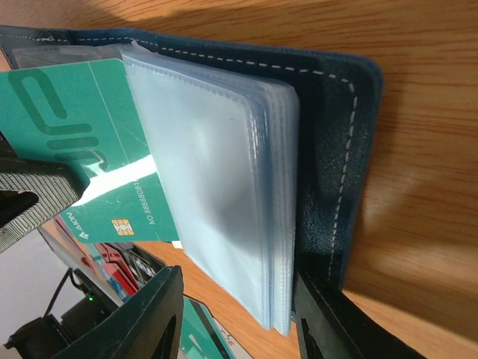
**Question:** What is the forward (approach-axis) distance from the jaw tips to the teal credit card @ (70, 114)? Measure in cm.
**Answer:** 2.9

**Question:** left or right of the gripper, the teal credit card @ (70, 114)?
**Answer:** left

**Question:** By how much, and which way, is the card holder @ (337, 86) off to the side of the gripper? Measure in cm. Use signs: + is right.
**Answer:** 1.9

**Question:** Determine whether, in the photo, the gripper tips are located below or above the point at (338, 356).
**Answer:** above

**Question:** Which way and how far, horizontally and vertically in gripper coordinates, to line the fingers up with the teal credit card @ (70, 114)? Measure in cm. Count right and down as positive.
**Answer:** [-5.8, -4.8]

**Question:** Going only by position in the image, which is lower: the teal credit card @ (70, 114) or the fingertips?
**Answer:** the fingertips

